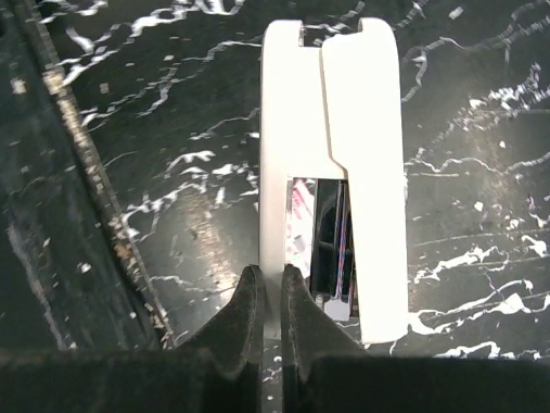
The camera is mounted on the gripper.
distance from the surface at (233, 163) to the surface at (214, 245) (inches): 2.5
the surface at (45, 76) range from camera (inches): 13.0
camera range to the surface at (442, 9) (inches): 12.3
